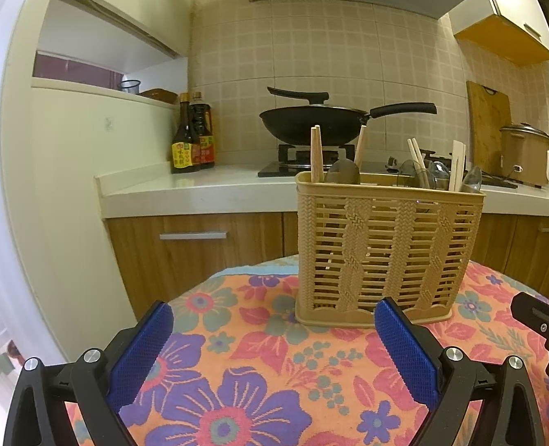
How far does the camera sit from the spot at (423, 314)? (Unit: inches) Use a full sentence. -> The spot at (423, 314) has a depth from the camera of 8.9 in.
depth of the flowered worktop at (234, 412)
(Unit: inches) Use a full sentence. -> Relative to the camera, the flowered worktop at (234, 412) sits at a depth of 5.9 in.
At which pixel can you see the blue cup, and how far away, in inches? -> I don't see a blue cup.
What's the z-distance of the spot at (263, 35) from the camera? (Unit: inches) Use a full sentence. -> The spot at (263, 35) lies at roughly 33.3 in from the camera.
